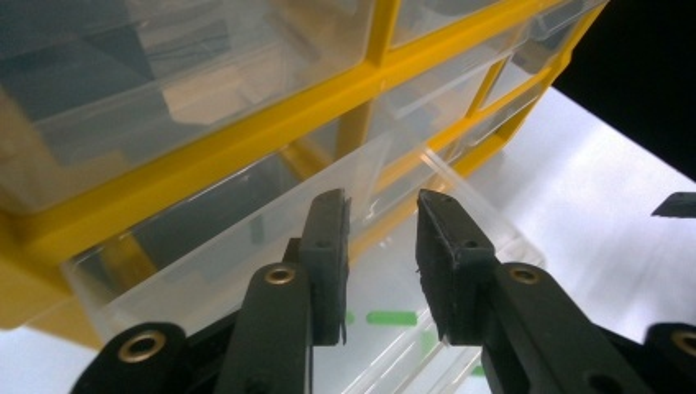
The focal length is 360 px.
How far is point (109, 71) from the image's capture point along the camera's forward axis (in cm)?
7.8

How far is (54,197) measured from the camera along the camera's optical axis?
0.285 ft

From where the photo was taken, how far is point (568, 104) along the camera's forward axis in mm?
478

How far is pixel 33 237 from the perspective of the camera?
8.4 centimetres

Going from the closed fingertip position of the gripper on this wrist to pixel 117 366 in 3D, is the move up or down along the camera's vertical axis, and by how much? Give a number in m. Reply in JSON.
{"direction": "down", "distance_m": 0.019}

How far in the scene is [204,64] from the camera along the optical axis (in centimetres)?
9.2

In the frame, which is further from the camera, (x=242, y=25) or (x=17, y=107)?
(x=242, y=25)

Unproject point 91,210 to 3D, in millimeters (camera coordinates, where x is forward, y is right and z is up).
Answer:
(91, -66, -4)

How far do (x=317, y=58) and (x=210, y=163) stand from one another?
48 millimetres

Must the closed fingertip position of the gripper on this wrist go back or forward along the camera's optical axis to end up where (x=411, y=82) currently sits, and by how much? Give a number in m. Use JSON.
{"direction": "forward", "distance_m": 0.046}

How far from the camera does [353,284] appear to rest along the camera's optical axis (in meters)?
0.310

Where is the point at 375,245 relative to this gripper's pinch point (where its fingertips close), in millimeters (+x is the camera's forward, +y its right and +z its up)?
(217, 15, -38)

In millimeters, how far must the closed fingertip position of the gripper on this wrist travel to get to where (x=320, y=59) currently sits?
56

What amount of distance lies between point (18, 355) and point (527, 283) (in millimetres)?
337

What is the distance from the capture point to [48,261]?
0.089 m

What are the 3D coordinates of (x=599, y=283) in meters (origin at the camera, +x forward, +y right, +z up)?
(0.344, 0.245, -0.084)

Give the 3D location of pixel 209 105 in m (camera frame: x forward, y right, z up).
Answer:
(0.102, -0.040, 0.026)

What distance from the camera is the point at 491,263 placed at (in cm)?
7.5

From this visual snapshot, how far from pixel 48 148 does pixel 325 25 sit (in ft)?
0.261

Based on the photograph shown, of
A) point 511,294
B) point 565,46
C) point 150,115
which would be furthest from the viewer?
point 565,46

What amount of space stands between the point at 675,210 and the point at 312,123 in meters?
0.315

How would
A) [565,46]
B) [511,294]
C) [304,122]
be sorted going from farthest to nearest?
[565,46]
[304,122]
[511,294]

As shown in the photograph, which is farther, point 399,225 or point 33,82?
point 399,225

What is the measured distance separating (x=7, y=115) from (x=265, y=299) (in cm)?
6.4

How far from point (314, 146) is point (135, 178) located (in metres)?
0.124

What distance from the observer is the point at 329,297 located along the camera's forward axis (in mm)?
76
